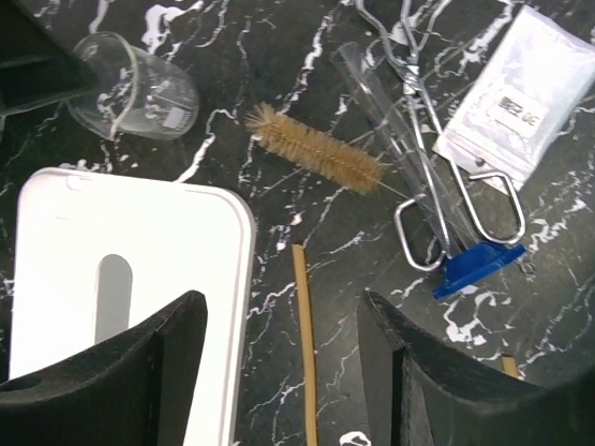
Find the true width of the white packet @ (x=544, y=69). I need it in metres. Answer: 0.056 metres
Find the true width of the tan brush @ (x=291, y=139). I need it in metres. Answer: 0.026 metres
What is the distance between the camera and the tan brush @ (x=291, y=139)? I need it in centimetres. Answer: 30.4 centimetres
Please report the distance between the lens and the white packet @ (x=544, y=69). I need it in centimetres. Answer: 27.0 centimetres
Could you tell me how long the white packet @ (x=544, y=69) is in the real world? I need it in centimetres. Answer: 9.3 centimetres
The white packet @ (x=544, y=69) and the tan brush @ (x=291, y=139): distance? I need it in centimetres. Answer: 15.7 centimetres
